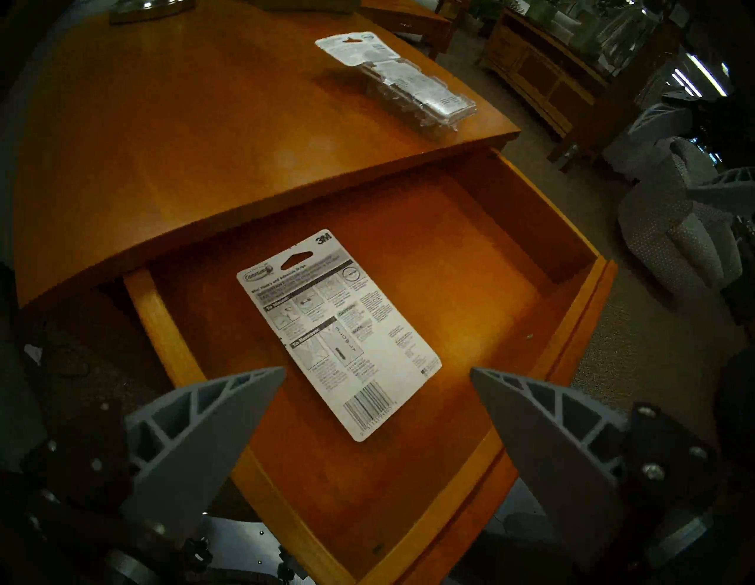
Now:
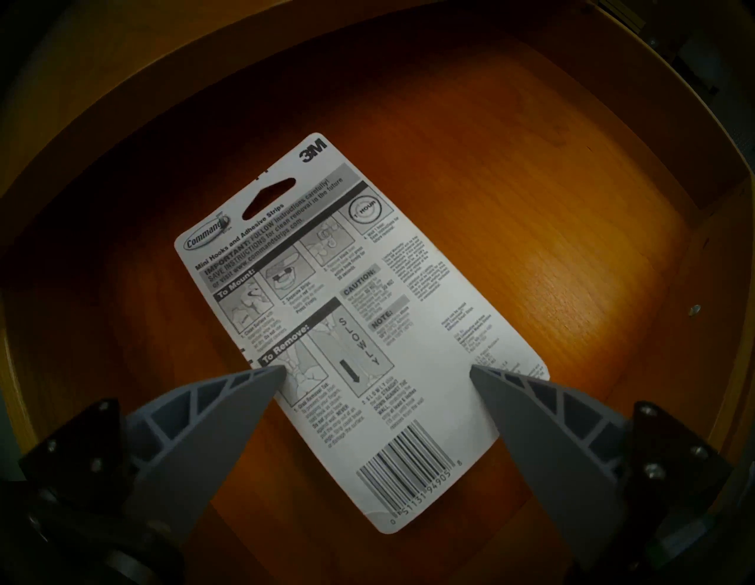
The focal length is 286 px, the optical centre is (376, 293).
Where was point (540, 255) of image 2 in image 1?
[441, 305]
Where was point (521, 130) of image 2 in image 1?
[437, 235]
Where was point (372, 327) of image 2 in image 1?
[352, 332]
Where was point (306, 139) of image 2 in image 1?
[320, 231]
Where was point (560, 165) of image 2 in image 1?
[457, 257]
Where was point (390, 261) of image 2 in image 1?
[363, 301]
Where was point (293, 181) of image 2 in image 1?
[311, 253]
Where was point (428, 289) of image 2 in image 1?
[382, 316]
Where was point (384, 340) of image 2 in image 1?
[358, 339]
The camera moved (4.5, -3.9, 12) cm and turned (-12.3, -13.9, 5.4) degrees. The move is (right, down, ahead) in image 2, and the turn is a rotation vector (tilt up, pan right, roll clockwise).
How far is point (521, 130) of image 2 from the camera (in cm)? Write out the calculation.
Match in image 1: (437, 235)
Lens distortion: too large to triangulate
Estimated depth ≈ 19.7 cm
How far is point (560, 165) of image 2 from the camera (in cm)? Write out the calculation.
Match in image 1: (457, 257)
Lens distortion: too large to triangulate
Estimated depth ≈ 19.0 cm
